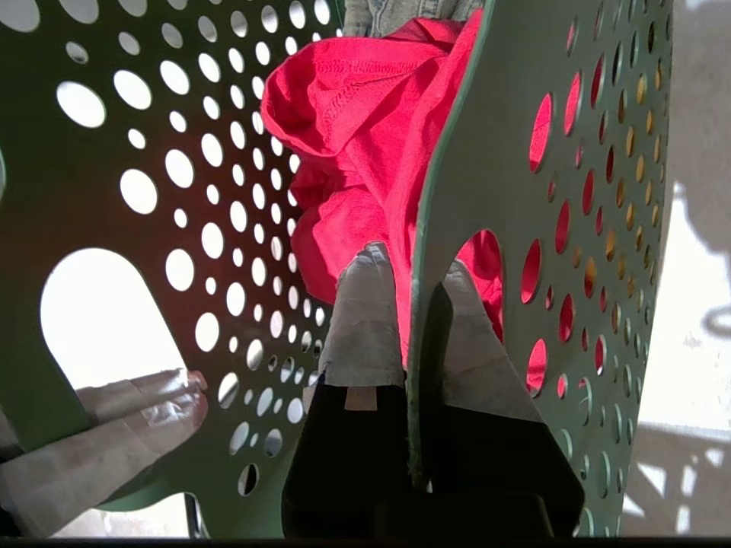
Operator: How distant is the surface at x=666, y=477 from the surface at x=724, y=417? A rough figure will do.
Robot: About 10 centimeters.
Operator: Kindly provide the distance between the surface at x=707, y=443 and the surface at x=679, y=157. A rough figure will do.
Robot: About 34 centimeters apart.
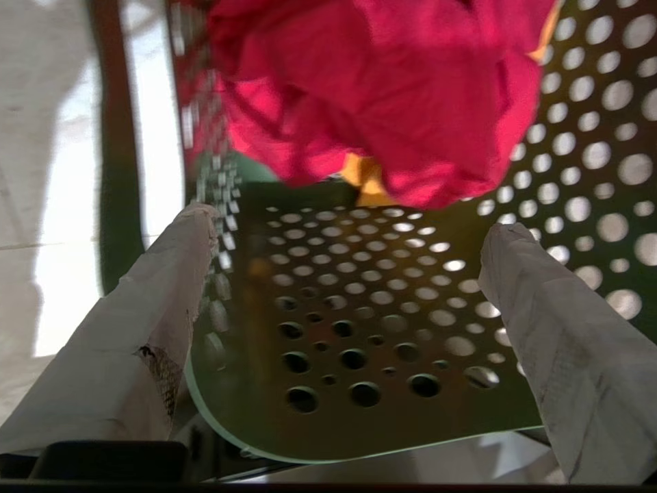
Operator: How distant is the surface at x=459, y=38 from the surface at x=261, y=259? A rough figure will do.
Robot: About 21 centimeters.
Operator: Kindly provide the distance between the surface at x=32, y=355 and the surface at x=584, y=185. A rough figure will do.
Robot: About 62 centimeters apart.
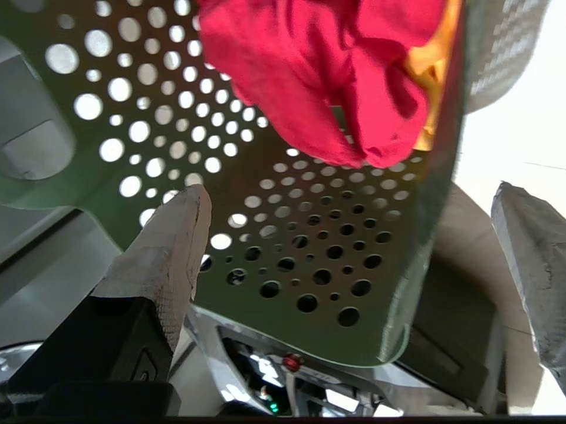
Operator: How distant is the surface at x=292, y=249 from the surface at x=76, y=107? A rough figure will do.
Robot: About 22 centimeters.
Operator: Kindly provide the distance between the surface at x=498, y=257 and the surface at x=128, y=215. A rough figure will do.
Robot: About 50 centimeters apart.
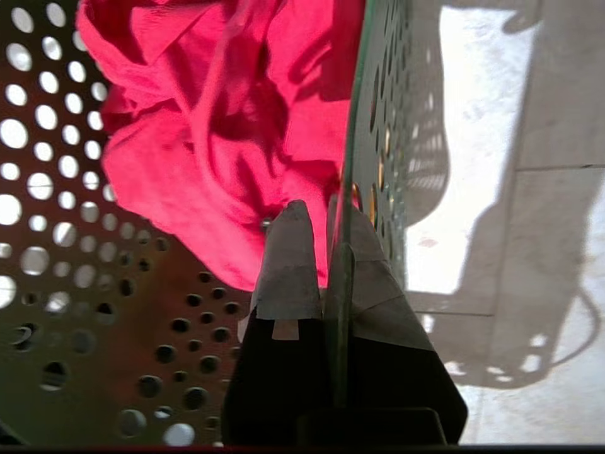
Operator: How distant is the surface at x=599, y=364 from the surface at x=555, y=362? A rough figure will do.
Robot: About 5 centimeters.
Operator: Kindly provide the distance between the surface at x=452, y=183 and the surface at x=471, y=180. A rough figure will do.
Robot: About 2 centimeters apart.
